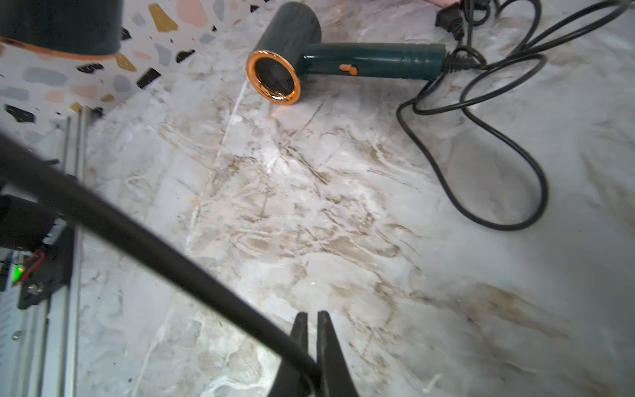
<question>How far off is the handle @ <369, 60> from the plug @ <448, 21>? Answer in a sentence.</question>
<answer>The direct distance between the plug @ <448, 21> and the handle @ <369, 60> works out to 13.1 cm.</answer>
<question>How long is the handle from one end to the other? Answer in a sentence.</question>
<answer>The object referred to as the handle is roughly 15.9 cm long.</answer>
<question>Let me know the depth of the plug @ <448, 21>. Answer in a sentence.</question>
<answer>The camera sees the plug @ <448, 21> at a depth of 28.8 cm.</answer>
